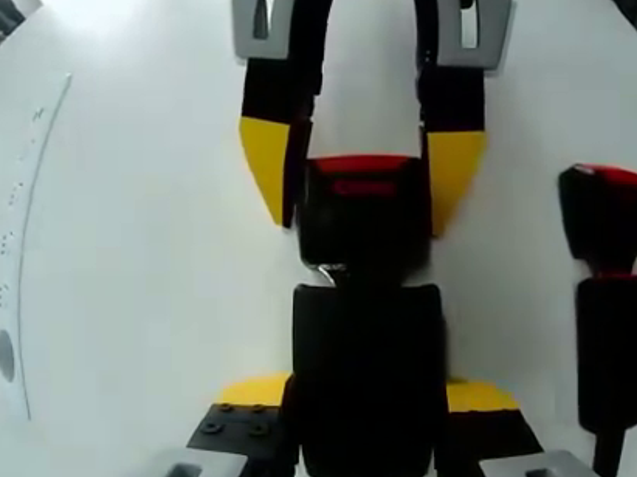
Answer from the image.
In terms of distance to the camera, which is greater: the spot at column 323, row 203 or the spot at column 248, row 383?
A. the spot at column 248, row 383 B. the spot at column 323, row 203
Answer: B
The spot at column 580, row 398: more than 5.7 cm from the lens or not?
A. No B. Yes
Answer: B
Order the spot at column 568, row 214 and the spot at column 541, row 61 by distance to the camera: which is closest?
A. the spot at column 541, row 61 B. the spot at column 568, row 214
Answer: B
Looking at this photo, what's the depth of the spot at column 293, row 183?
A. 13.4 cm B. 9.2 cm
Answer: A
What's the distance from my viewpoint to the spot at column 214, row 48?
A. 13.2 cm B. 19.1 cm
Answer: B
